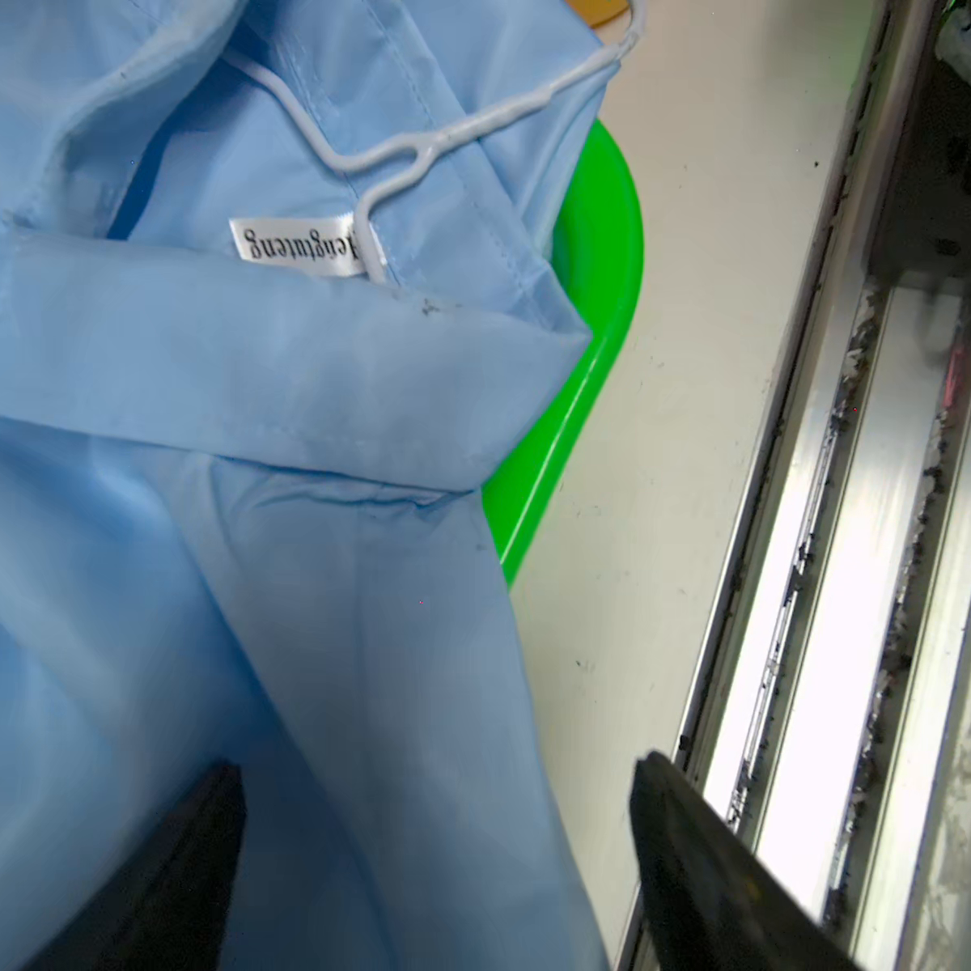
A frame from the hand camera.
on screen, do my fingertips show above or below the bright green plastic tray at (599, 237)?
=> Below.
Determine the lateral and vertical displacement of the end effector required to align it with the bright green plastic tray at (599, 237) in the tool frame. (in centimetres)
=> 4.4 centimetres to the right / 7.6 centimetres up.
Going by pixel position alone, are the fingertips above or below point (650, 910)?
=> Above.
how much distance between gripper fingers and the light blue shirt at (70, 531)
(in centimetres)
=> About 7.9 centimetres.
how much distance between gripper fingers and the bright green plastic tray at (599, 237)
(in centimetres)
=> About 12.3 centimetres.
